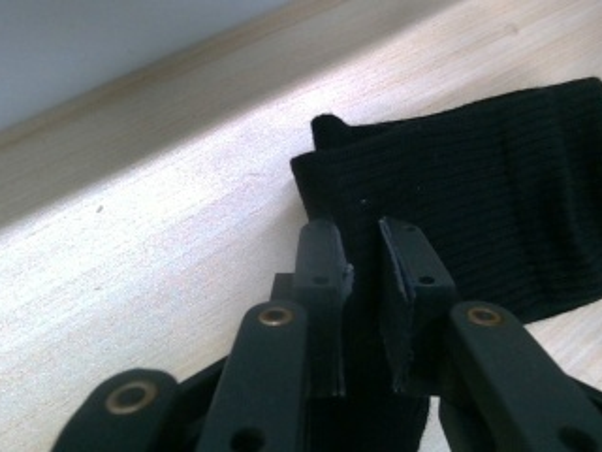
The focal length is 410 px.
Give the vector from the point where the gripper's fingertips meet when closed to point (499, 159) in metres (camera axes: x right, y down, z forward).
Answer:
(0.045, -0.027, 0.006)

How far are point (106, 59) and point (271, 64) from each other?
5.4 centimetres

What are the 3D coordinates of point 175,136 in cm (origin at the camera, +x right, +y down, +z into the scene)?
(-4.1, -3.0, 13.7)

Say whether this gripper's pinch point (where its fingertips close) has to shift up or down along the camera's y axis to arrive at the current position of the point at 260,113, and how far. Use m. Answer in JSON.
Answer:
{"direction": "up", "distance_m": 0.047}

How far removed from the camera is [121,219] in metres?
0.13

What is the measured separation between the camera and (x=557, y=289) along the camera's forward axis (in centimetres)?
12.1

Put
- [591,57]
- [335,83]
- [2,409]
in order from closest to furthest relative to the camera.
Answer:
1. [2,409]
2. [335,83]
3. [591,57]

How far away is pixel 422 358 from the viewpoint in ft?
0.25

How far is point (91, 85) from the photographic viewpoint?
0.422ft

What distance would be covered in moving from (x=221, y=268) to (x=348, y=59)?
3.53 inches

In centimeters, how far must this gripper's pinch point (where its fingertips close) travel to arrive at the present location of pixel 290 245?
3.1

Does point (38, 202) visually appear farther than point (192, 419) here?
Yes

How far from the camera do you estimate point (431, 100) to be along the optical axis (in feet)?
0.51

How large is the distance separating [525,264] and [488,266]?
1.6 cm

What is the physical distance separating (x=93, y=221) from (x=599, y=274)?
15.5cm

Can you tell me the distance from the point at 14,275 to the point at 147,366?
4.7 centimetres

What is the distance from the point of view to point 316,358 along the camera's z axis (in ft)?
0.25

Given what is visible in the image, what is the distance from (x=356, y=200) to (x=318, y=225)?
11 millimetres

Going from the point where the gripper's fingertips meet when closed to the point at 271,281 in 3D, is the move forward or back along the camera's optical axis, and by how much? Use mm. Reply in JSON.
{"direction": "forward", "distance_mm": 23}

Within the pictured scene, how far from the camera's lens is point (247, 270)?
0.444ft

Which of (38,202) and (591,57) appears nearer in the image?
(38,202)

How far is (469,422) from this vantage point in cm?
6.2

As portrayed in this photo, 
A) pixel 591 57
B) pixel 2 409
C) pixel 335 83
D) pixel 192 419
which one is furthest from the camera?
pixel 591 57

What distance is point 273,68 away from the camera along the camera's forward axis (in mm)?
146

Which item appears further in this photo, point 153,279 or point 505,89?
point 505,89

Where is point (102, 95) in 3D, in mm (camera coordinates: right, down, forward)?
(-64, -42, 134)

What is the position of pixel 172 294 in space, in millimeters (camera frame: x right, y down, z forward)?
(-40, 22, 130)
